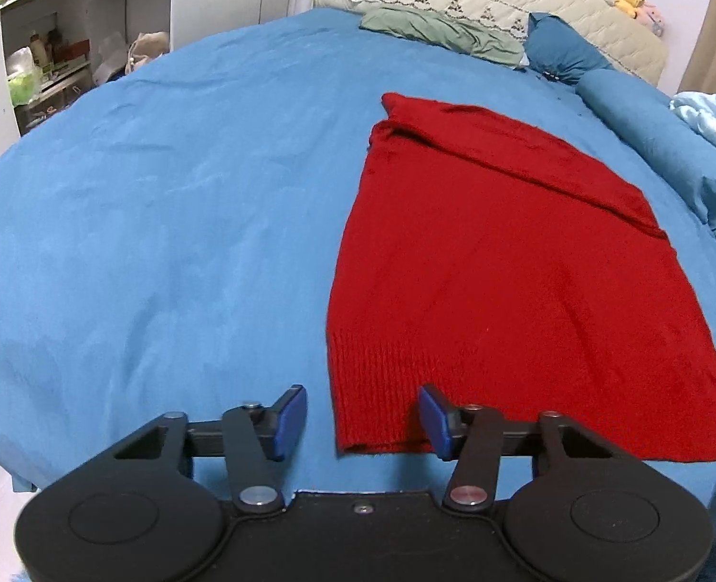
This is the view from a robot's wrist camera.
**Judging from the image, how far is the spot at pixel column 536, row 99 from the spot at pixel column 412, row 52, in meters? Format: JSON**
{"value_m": 0.371}

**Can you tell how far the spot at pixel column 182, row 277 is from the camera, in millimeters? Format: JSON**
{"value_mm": 197}

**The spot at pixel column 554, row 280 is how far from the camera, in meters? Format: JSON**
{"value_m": 0.248}

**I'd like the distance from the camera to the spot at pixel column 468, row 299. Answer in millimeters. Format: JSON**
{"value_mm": 222}

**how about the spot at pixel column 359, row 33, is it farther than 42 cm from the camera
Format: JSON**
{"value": true}

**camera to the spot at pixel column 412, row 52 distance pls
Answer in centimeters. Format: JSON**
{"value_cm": 84.2}

